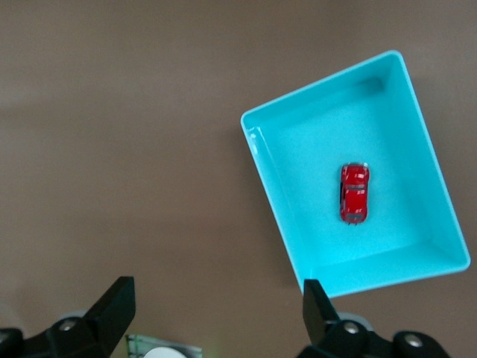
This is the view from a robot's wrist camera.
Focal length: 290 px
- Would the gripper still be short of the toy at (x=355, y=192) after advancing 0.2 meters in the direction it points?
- Yes
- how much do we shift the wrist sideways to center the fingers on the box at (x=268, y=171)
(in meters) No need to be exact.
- Right by 0.06 meters
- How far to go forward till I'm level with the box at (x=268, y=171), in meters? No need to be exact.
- 0.35 meters
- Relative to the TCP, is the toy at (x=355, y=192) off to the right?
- Yes
